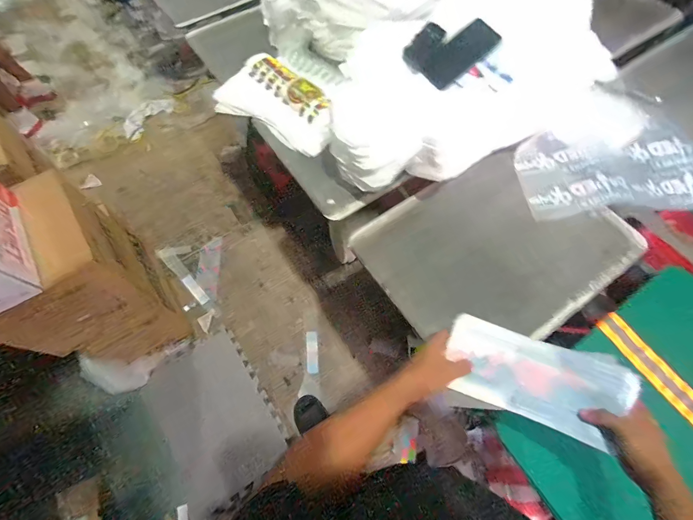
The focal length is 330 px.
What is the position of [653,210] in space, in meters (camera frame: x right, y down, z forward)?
(0.739, -0.118, 0.794)

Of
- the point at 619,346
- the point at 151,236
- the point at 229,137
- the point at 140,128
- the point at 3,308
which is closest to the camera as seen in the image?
the point at 619,346

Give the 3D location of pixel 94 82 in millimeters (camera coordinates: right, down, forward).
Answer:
(-1669, -1171, 2177)

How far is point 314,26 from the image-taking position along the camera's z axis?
2.961ft

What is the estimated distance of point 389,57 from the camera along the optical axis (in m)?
0.698

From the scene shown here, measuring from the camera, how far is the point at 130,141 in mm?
2050

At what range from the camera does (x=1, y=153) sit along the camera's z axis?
3.764 feet

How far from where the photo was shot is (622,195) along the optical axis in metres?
0.781

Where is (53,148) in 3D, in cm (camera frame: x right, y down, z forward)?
(-174.3, -66.1, 196.1)

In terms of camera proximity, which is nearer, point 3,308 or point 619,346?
point 619,346

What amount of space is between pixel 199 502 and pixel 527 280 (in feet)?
4.660

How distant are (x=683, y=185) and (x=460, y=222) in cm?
57.4

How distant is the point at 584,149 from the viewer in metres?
0.828

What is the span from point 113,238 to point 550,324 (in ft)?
4.084

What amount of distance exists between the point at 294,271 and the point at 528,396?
129.8cm

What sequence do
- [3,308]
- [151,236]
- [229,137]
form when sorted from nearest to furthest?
[3,308] → [151,236] → [229,137]

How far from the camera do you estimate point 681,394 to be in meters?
0.604

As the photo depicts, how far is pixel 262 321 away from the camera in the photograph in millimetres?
1562

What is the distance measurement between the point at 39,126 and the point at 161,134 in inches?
26.42

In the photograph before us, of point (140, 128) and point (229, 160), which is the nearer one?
point (229, 160)

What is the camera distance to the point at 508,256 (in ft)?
2.495

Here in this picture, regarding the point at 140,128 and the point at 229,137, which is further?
the point at 140,128

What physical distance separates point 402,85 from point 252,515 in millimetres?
822
